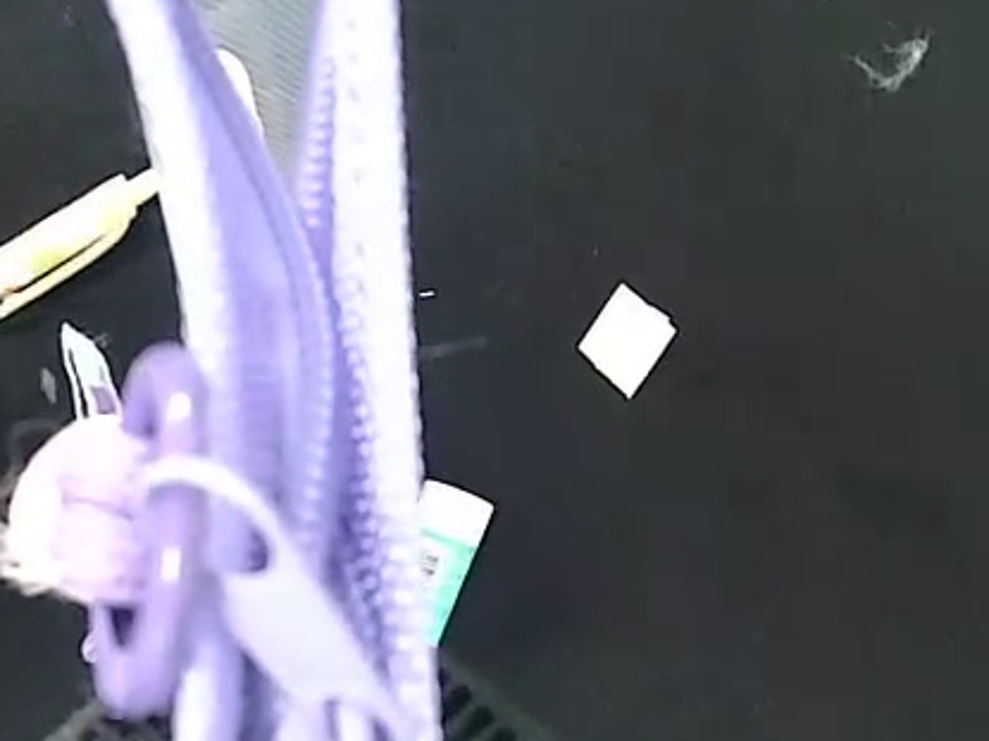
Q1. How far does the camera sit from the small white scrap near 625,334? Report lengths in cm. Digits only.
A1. 31

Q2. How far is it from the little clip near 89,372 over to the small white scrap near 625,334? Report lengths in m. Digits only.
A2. 0.15

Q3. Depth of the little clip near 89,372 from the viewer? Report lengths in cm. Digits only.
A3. 29

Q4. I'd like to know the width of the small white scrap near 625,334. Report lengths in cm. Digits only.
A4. 2

